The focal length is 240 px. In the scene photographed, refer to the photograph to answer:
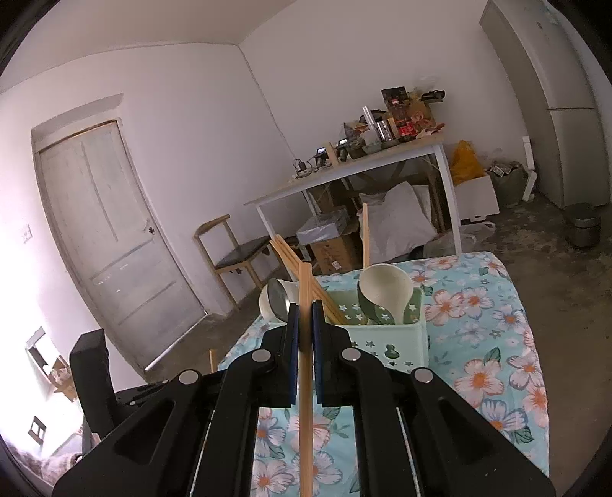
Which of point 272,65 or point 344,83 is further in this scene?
point 272,65

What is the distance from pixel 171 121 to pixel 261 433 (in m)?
2.222

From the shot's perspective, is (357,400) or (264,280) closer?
(357,400)

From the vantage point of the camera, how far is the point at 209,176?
1.867 metres

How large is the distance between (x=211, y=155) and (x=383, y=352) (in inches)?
84.19

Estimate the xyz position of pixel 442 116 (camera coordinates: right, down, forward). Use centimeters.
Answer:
(120.0, -116.7, 150.7)

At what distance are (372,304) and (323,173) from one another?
95.7cm

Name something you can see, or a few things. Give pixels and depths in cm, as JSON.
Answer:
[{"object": "basket", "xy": [398, 340], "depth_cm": 19.8}, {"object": "white door", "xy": [111, 237], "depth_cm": 134.4}]

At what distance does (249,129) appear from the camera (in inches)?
87.05

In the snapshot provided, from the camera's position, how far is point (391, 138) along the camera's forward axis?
1.209m

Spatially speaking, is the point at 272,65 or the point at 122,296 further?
the point at 272,65

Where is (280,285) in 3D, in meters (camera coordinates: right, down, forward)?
(-0.030, 0.043, 0.311)

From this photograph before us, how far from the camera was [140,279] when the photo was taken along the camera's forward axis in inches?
59.55

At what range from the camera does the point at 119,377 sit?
41.53 inches

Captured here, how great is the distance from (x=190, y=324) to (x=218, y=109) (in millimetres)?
2066

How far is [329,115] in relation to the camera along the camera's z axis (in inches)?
82.38

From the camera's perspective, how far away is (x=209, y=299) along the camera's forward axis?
1.805 m

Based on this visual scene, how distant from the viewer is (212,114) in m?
1.893
